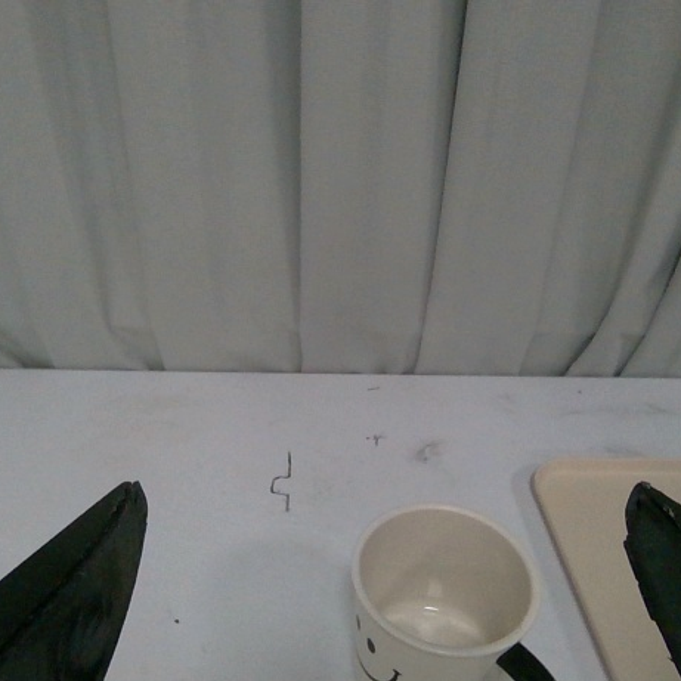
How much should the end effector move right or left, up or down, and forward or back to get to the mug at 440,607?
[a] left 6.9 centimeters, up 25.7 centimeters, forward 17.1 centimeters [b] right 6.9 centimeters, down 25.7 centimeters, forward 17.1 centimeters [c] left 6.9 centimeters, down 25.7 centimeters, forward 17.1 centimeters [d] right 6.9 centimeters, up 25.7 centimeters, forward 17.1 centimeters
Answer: b
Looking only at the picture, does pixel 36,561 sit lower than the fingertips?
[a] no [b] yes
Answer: b
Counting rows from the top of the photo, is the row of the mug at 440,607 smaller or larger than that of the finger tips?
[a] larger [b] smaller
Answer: a
